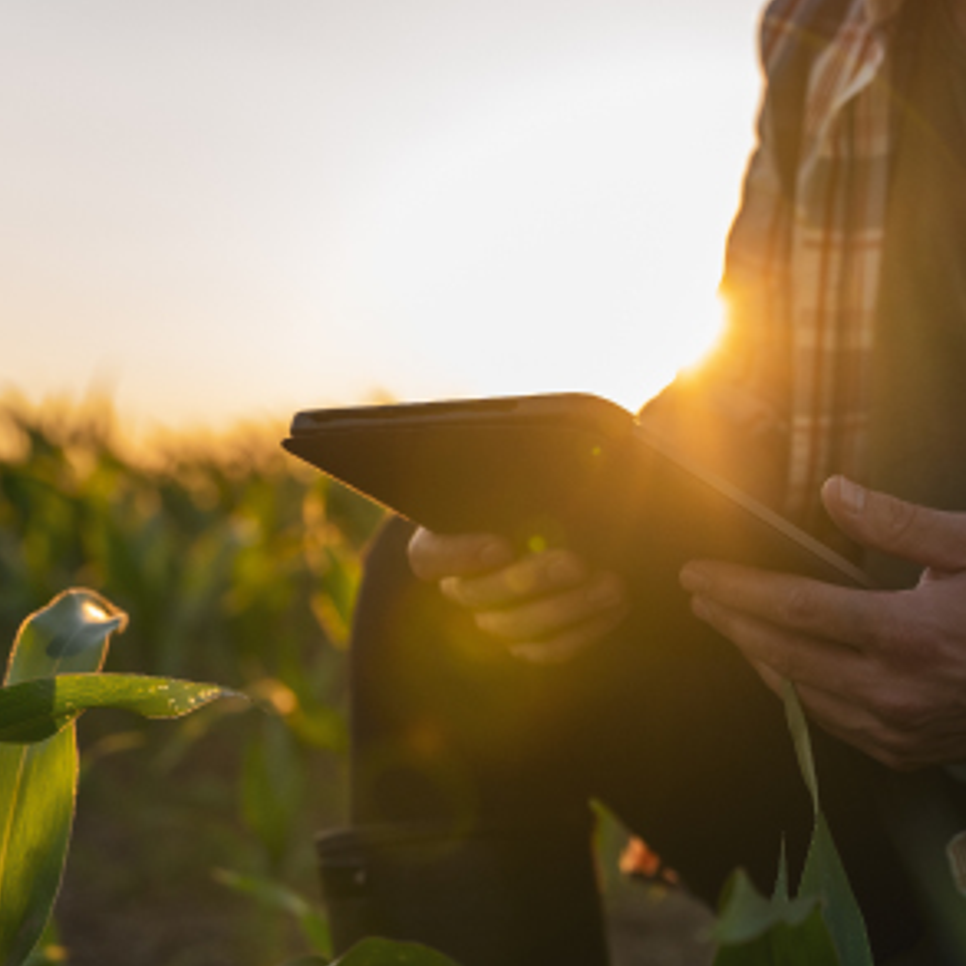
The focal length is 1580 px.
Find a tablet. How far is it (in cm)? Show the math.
Pixel: (555, 486)
Edge pixels: (298, 420), (865, 578)
Apparent span = √((865 − 298)² + (578 − 420)²) = 589 px
True span ≈ 23.9 cm
Depth = focal length × true span ÷ apparent span = 1580 × 23.9 ÷ 589 = 64.1 cm
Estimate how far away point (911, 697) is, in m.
0.656
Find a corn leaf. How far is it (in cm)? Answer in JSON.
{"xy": [21, 726], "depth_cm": 52.3}
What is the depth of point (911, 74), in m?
0.899
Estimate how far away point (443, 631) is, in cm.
82.3
